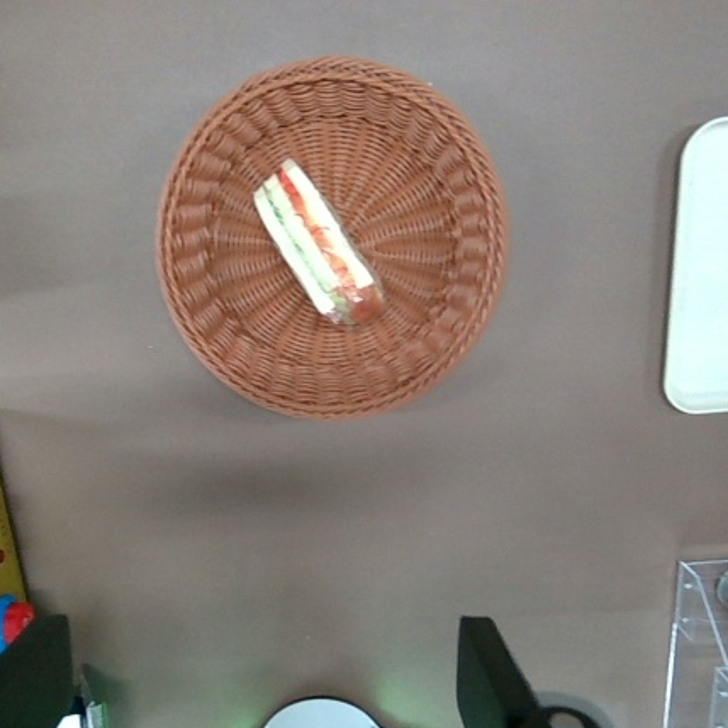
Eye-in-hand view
Work out the camera-relative left/right, up/down and forward/back move that takes the sandwich at x=318, y=243 to the spot where the round reddish-brown basket at x=212, y=306 is. Give it in metres. -> left: 0.094 metres, down: 0.038 metres and forward: 0.070 metres
Is the round reddish-brown basket at x=212, y=306 narrow enough for the fingers, given they open to 0.47 metres? (Y/N) -> Y
